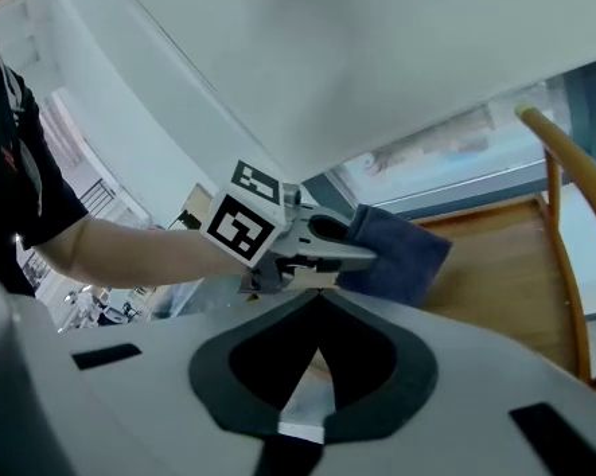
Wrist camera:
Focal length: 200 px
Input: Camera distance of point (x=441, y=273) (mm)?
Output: Around 263 mm.
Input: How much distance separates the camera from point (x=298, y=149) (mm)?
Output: 602 mm, roughly.
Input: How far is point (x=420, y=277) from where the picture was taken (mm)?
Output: Estimated at 232 mm.
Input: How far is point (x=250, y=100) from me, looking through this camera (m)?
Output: Its depth is about 0.529 m.
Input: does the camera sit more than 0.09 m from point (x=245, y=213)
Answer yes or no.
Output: yes
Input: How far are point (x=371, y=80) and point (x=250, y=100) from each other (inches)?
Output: My estimate is 15.0 in.
